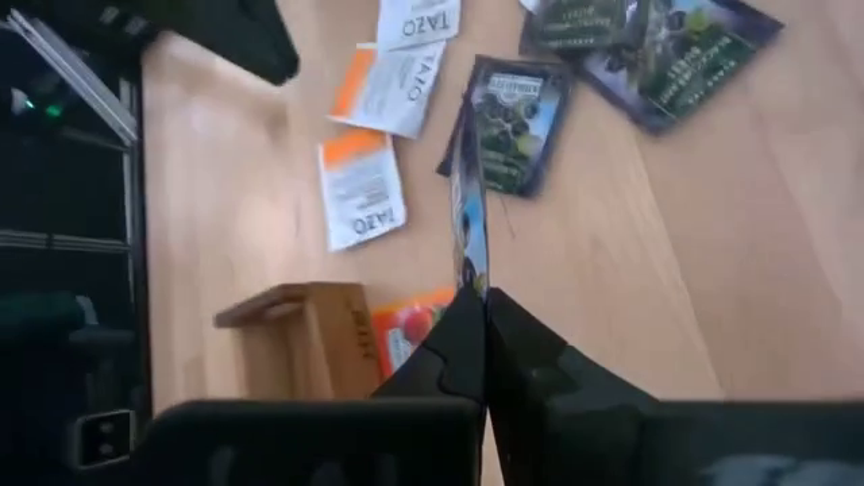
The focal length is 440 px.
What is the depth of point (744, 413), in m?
0.034
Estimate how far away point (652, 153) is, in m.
0.209
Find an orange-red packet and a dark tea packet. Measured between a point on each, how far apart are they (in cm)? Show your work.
Orange-red packet: at (402, 319), depth ~ 27.2 cm
Dark tea packet: at (517, 93), depth ~ 24.7 cm
Difference across the image ~ 14.8 cm
Depth difference = 27.2 - 24.7 = 2.5 cm
Distance = sqrt(difference across the image**2 + depth difference**2) = sqrt(14.8**2 + 2.5**2) = 15.0 cm
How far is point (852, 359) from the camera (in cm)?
16.4
